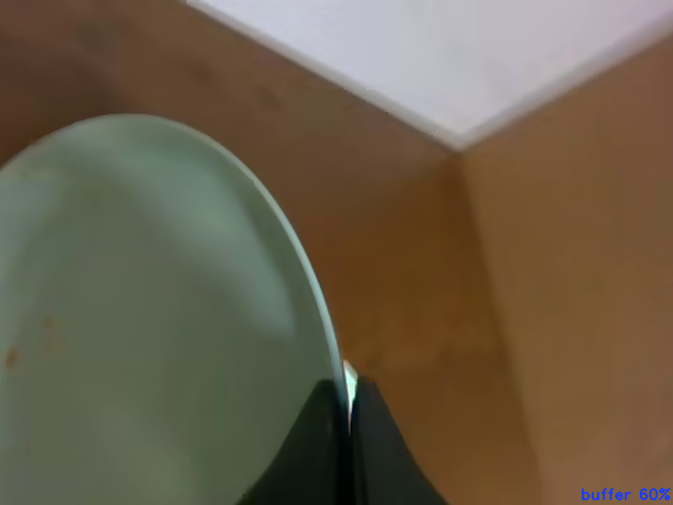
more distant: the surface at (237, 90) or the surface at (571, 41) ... surface at (571, 41)
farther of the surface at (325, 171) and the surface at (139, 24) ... surface at (325, 171)
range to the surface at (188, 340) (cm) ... 10.8
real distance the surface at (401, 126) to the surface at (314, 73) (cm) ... 15.4
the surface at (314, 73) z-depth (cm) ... 53.1
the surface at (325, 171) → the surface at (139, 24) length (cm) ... 21.4
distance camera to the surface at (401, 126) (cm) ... 62.7
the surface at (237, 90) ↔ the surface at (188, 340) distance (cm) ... 37.7
